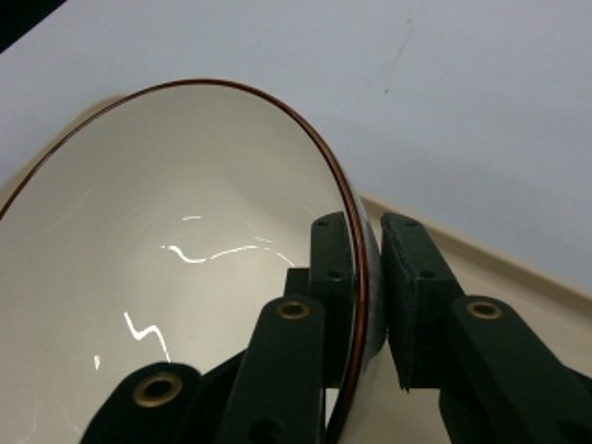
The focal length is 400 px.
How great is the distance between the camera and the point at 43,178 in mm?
111

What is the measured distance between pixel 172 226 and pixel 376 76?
0.16 meters

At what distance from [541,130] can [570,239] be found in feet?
0.19

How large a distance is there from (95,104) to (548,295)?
0.996 ft

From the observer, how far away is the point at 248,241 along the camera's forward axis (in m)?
0.12

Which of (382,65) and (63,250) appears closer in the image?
(63,250)

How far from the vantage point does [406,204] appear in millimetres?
185

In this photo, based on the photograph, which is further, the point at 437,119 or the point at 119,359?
the point at 437,119

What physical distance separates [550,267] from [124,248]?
15.4 cm

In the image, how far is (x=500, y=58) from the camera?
8.37 inches

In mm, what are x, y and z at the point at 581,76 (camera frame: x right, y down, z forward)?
(144, -73, 190)

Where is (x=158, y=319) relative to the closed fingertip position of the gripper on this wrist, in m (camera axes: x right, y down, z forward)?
(-0.062, 0.025, 0.023)

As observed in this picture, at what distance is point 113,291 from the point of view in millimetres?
128

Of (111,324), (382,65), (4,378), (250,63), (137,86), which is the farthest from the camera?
(137,86)

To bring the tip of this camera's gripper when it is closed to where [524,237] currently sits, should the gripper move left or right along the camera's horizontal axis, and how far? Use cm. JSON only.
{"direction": "right", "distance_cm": 7.7}

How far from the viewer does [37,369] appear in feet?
0.36

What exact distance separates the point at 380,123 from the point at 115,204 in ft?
0.47

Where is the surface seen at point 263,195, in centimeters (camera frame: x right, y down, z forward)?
(-0.8, -0.7, 10.9)

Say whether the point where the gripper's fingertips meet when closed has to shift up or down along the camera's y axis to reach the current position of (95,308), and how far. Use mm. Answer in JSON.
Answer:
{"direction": "down", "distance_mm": 19}

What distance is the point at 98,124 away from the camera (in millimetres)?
109

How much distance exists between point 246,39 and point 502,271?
0.24 meters

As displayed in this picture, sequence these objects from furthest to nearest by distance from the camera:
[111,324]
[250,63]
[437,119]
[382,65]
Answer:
[250,63]
[382,65]
[437,119]
[111,324]

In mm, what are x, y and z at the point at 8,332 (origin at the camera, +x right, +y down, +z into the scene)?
(-72, 28, 107)

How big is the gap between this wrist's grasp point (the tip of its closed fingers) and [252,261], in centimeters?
3.5

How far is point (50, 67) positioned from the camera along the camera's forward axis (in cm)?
35.9

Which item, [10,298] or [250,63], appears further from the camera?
[250,63]

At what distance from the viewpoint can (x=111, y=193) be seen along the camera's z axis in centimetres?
11.8
